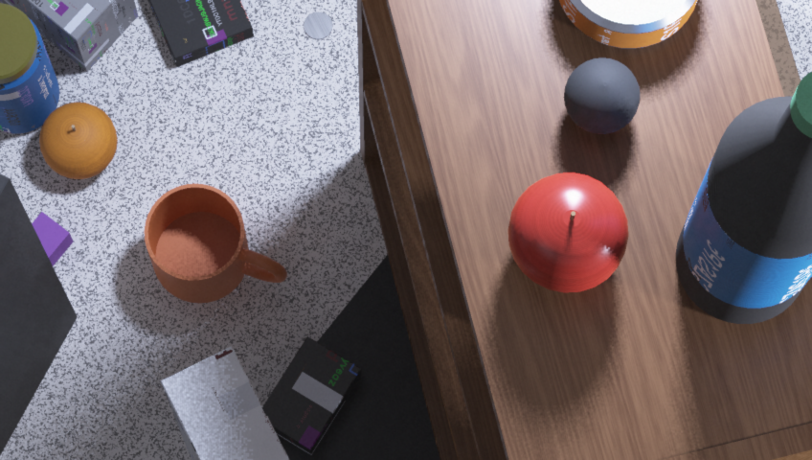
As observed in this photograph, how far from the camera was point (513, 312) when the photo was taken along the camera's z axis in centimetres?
150.3

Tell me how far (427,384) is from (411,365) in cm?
2.7

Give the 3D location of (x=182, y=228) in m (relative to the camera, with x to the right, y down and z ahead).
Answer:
(-0.178, -0.001, 2.108)

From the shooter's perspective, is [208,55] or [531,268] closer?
[531,268]

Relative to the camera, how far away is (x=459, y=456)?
6.108 ft

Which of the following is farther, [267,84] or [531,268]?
[267,84]

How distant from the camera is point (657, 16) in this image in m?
1.512

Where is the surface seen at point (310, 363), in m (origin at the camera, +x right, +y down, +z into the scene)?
(-0.074, 0.104, 2.058)

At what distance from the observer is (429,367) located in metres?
2.070

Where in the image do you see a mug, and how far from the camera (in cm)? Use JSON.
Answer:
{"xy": [202, 244], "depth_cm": 210.5}

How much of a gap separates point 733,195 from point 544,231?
0.529 feet

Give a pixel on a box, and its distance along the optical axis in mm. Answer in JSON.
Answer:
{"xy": [310, 394], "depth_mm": 2051}

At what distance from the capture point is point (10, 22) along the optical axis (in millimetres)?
2010

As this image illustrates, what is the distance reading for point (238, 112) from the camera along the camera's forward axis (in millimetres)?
2138

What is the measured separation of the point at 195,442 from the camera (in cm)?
176.6

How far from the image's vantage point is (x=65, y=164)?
6.819ft

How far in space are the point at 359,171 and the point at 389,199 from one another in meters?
0.040

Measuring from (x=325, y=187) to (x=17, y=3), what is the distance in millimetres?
286

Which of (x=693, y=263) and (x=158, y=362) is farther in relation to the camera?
(x=158, y=362)
